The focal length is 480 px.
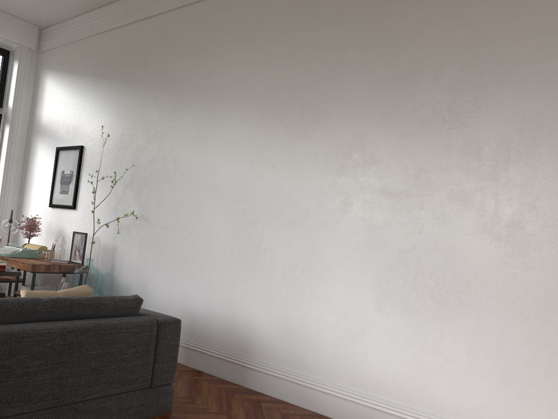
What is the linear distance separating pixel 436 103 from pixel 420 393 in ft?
6.48

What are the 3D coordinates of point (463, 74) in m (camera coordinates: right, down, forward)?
(1.25, -0.99, 3.27)

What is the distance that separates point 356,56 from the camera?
3804 mm

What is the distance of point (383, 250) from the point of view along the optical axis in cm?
349

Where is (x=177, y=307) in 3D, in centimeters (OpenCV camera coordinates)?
(-100, 87, 476)

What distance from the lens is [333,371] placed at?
11.9 ft

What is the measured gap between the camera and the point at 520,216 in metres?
2.97

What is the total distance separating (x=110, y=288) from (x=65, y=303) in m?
2.68

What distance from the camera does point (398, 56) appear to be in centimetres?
358

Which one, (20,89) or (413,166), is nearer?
(413,166)

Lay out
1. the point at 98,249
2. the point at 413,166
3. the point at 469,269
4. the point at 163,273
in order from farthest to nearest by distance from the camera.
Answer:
the point at 98,249
the point at 163,273
the point at 413,166
the point at 469,269

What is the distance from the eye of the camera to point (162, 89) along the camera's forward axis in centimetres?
528

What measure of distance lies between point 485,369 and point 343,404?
3.52ft

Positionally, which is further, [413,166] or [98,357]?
[413,166]

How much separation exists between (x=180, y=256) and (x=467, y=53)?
312 centimetres

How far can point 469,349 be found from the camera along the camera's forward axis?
3065mm

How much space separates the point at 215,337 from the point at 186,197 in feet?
4.67

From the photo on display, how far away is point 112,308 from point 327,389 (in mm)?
1682

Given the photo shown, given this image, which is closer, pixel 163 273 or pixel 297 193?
pixel 297 193

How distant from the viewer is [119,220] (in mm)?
5505

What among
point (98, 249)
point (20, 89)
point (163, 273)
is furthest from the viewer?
point (20, 89)

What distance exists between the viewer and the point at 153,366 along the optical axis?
10.6ft

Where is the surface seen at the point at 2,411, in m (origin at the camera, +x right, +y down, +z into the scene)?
(-1.41, 0.98, 2.47)
